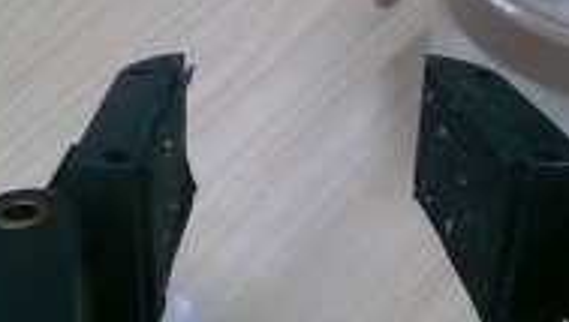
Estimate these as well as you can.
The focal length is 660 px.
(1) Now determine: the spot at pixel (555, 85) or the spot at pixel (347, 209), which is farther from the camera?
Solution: the spot at pixel (347, 209)
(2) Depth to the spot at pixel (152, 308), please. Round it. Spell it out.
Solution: eight centimetres
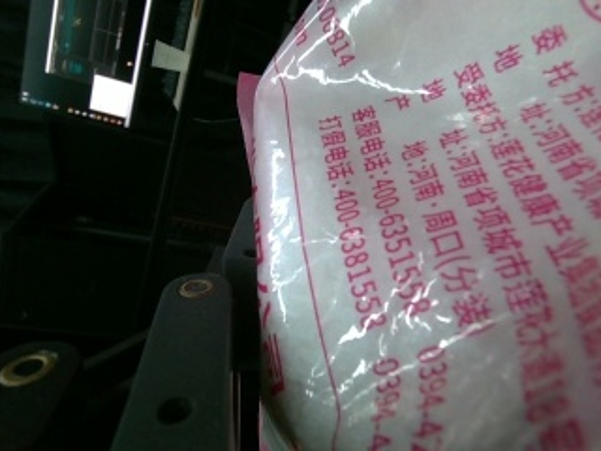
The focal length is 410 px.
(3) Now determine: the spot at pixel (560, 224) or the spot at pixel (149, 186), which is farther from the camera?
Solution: the spot at pixel (149, 186)
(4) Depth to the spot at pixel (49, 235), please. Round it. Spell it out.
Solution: one hundred seventy centimetres
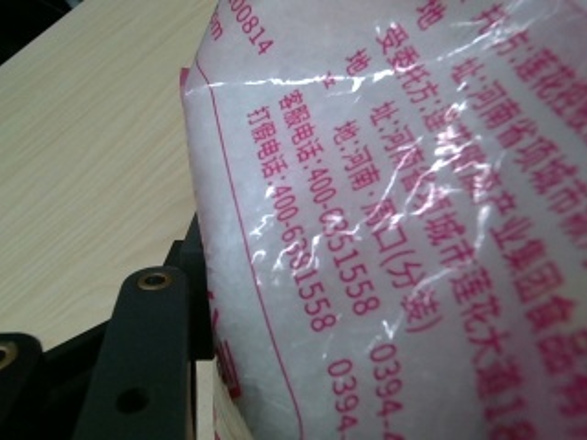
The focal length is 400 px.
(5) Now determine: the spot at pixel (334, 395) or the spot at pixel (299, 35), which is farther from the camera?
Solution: the spot at pixel (299, 35)
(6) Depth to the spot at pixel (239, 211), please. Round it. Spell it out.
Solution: eight centimetres
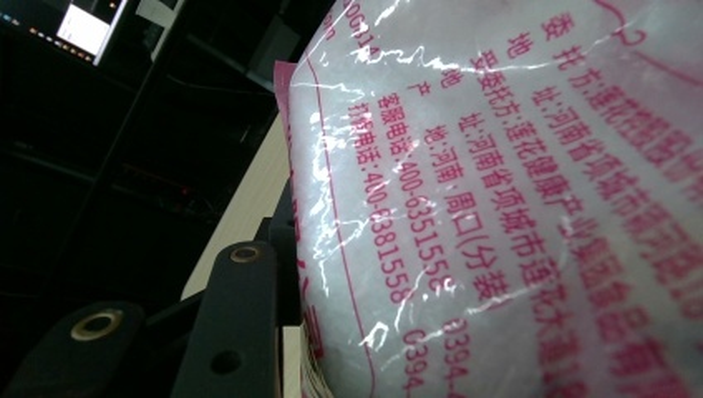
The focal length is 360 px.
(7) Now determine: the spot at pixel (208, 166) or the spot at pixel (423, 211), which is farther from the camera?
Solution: the spot at pixel (208, 166)
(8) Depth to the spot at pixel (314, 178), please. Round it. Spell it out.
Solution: eight centimetres
